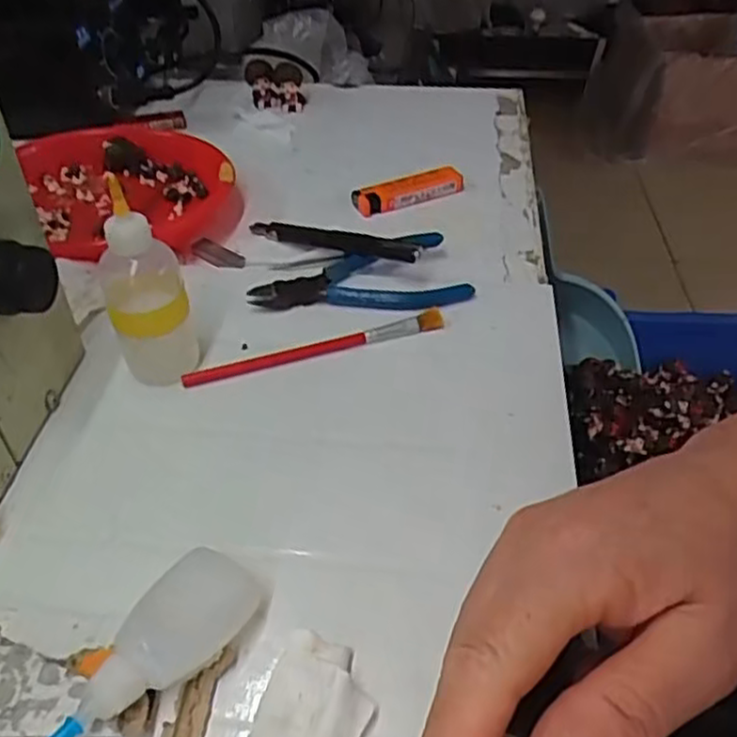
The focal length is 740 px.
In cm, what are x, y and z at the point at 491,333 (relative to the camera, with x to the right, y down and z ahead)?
(6.8, -2.0, 40.8)

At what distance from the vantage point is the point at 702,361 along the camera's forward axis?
0.890 meters

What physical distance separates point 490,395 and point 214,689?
18.7cm

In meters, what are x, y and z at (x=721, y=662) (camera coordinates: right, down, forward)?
(0.090, 0.075, 0.188)

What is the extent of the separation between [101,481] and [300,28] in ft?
1.688

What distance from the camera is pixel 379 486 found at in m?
0.335

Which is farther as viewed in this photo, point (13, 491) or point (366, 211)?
point (366, 211)

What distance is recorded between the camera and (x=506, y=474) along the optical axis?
0.336m

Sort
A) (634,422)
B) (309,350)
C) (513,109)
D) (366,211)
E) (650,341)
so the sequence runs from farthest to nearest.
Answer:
1. (650,341)
2. (634,422)
3. (513,109)
4. (366,211)
5. (309,350)

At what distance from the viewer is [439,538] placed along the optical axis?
31.5 centimetres

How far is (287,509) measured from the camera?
32.5 cm

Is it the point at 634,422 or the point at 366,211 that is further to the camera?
the point at 634,422

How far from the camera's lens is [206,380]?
0.377m

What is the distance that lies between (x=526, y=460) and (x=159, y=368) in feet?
0.632

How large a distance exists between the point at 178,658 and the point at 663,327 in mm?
752

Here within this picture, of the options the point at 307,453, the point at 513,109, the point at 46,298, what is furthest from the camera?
the point at 513,109

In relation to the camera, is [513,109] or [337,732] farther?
[513,109]

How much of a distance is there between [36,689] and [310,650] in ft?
0.316

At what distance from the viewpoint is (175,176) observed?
1.764 feet

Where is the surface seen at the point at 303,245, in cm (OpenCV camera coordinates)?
(-4.2, -7.8, 46.9)

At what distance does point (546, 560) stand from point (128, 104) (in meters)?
0.524

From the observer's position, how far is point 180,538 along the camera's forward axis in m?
0.312

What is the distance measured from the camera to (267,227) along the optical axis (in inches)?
19.25
